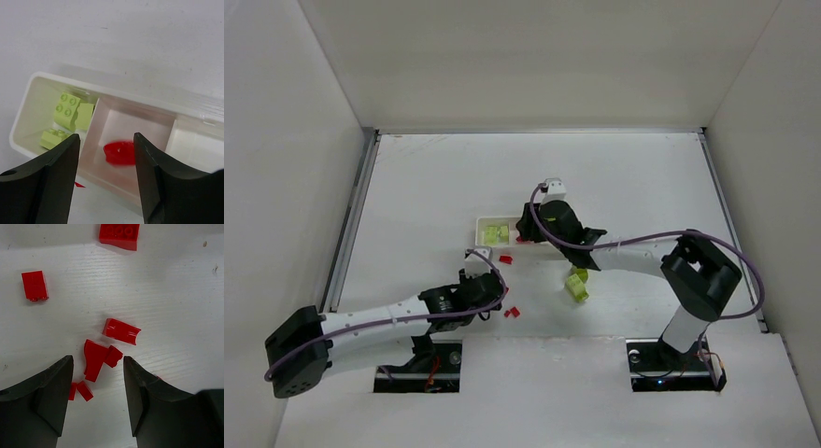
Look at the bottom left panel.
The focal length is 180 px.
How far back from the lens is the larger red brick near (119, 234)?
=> 14.9 centimetres
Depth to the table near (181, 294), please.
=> 18.1 centimetres
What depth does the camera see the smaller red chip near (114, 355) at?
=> 15.9 centimetres
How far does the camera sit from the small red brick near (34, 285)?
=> 13.8 centimetres
